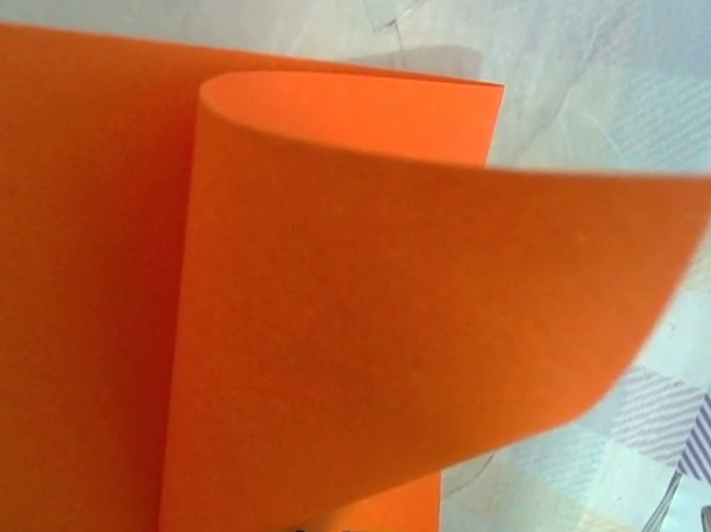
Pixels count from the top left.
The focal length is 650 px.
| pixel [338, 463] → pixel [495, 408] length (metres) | 0.019 |
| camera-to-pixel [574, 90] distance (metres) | 0.124 |
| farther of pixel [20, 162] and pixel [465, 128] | pixel [465, 128] |
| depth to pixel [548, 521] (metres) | 0.230 |
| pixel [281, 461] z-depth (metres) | 0.071 |
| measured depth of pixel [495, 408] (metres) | 0.072 |
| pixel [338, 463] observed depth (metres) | 0.072 |
